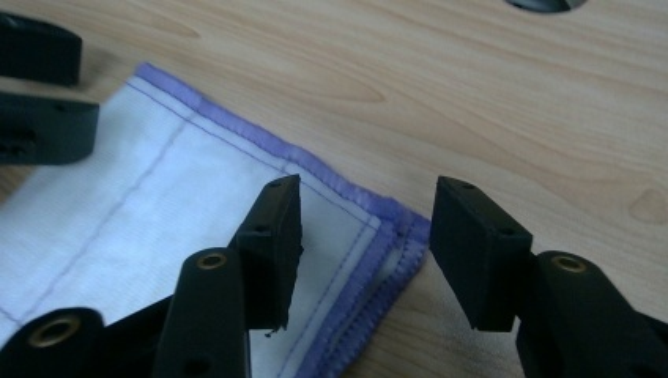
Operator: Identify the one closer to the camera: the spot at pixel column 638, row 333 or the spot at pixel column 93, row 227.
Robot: the spot at pixel column 638, row 333
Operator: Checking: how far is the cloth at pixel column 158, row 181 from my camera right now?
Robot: ~11.8 centimeters
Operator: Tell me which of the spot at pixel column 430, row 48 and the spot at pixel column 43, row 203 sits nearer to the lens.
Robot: the spot at pixel column 43, row 203
